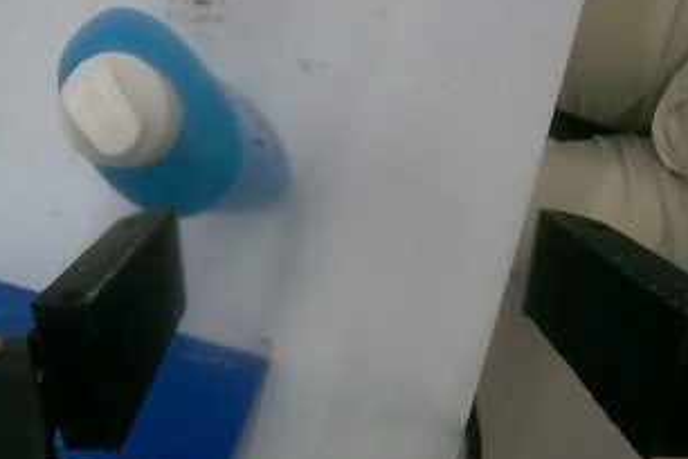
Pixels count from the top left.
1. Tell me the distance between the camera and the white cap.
Roughly 13.0 cm.
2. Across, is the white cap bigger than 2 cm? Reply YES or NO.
YES.
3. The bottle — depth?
Roughly 14.2 cm.
